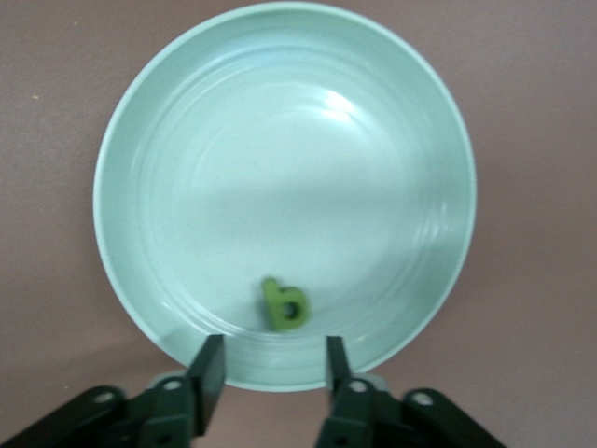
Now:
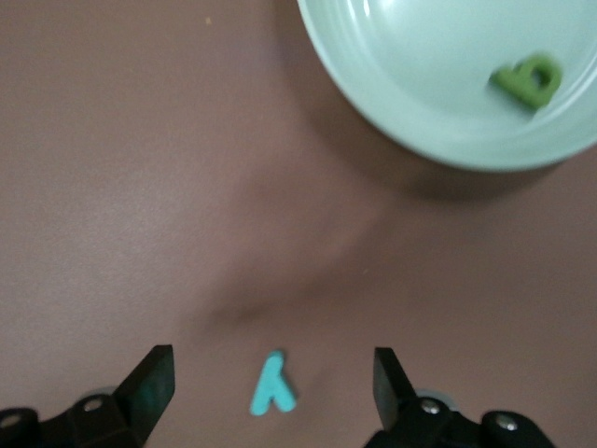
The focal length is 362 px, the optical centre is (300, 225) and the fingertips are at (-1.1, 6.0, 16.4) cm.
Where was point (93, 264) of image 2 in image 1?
out of view
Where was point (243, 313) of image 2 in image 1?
out of view
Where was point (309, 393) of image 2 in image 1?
out of view
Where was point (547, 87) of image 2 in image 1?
[293, 320]
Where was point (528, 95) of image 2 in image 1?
[276, 315]
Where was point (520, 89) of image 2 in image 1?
[275, 306]
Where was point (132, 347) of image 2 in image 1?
out of view
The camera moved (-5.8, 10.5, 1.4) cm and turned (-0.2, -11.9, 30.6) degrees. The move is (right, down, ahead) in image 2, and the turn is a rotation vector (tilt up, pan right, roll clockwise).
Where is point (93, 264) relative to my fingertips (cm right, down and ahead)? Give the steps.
In image 1: out of view, so can't triangulate
Estimated depth ≈ 19.1 cm
Right of the camera = (x − centre x) × depth ÷ focal length = (93 − 300) × 19.1 ÷ 362 = -10.9 cm
Down from the camera = (y − centre y) × depth ÷ focal length = (264 − 225) × 19.1 ÷ 362 = 2.1 cm
From the fingertips = (right, down, depth) − fingertips = (-10.9, 2.1, 19.1) − (-1.1, 6.0, 16.4) = (-9.8, -3.9, 2.7) cm
Is that point where the fingertips would close? no
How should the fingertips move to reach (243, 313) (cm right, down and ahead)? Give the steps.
In image 1: out of view, so can't triangulate
Estimated depth ≈ 19.8 cm
Right of the camera = (x − centre x) × depth ÷ focal length = (243 − 300) × 19.8 ÷ 362 = -3.1 cm
Down from the camera = (y − centre y) × depth ÷ focal length = (313 − 225) × 19.8 ÷ 362 = 4.8 cm
From the fingertips = (right, down, depth) − fingertips = (-3.1, 4.8, 19.8) − (-1.1, 6.0, 16.4) = (-2.0, -1.2, 3.4) cm
Is that point where the fingertips would close? no
